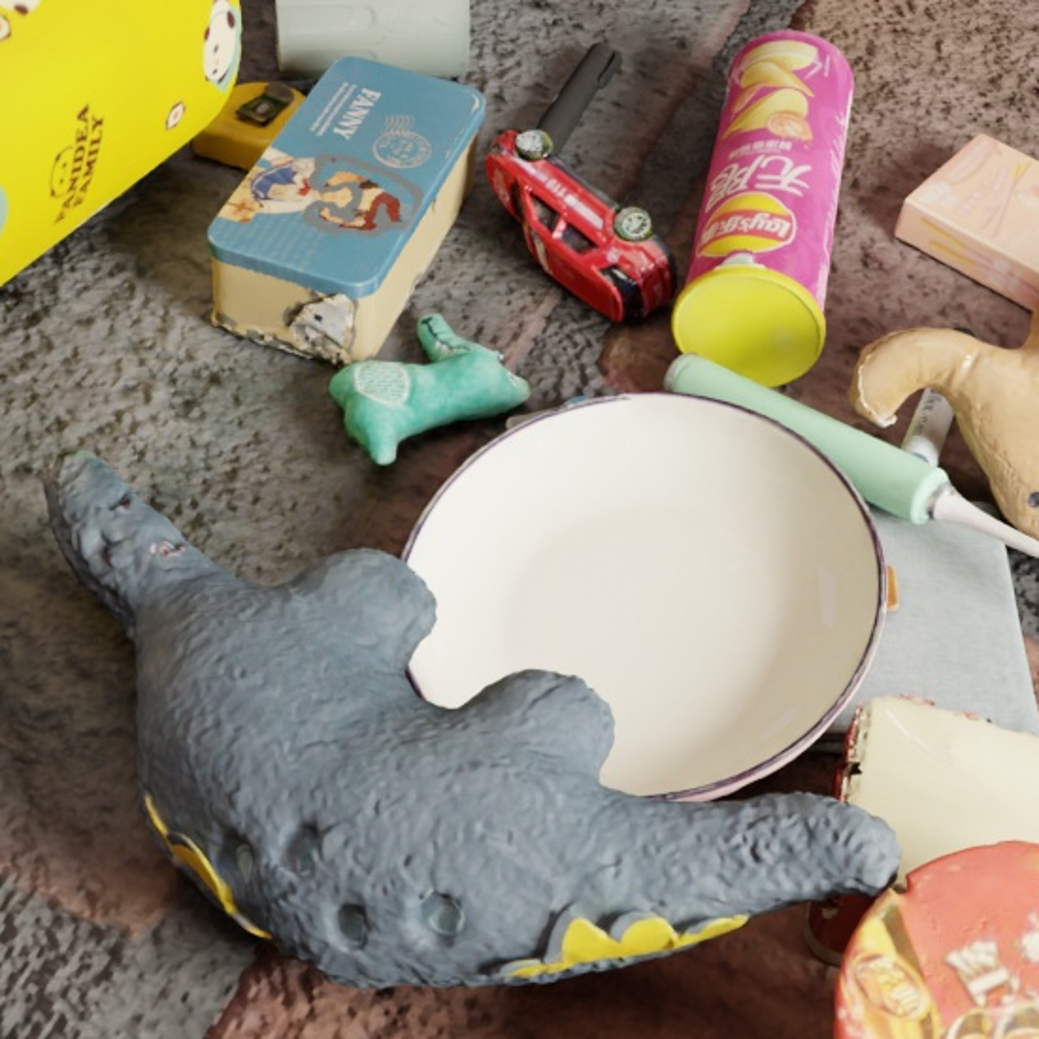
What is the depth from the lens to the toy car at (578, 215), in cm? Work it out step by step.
Edges: (485, 152), (664, 308)
Actual size across the line of sight ≈ 11.7 cm
Size in pixels = sqrt((664 - 485)^2 + (308 - 152)^2) = 237 px
Focal length ≈ 1730 px
Depth = focal length * actual size / size in pixels = 1730 * 11.7 / 237 = 85.4 cm
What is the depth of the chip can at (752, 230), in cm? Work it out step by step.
Edges: (813, 34), (734, 372)
Actual size across the line of sight ≈ 17.5 cm
Size in pixels = sqrt((813 - 734)^2 + (372 - 34)^2) = 347 px
Depth = focal length * actual size / size in pixels = 1730 * 17.5 / 347 = 87.2 cm
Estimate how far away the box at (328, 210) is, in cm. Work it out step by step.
Edges: (422, 73), (262, 343)
Actual size across the line of sight ≈ 15.4 cm
Size in pixels = sqrt((422 - 262)^2 + (343 - 73)^2) = 314 px
Depth = focal length * actual size / size in pixels = 1730 * 15.4 / 314 = 84.8 cm
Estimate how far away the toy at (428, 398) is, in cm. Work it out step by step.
Edges: (343, 421), (498, 352)
Actual size across the line of sight ≈ 7.7 cm
Size in pixels = sqrt((498 - 343)^2 + (421 - 352)^2) = 170 px
Depth = focal length * actual size / size in pixels = 1730 * 7.7 / 170 = 78.4 cm
